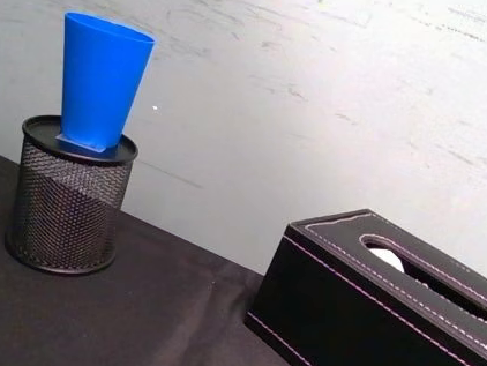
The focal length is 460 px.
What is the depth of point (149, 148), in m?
0.719
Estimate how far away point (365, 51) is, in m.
0.565
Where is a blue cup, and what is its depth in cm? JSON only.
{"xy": [106, 53], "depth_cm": 29.5}
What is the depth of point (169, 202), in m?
0.745
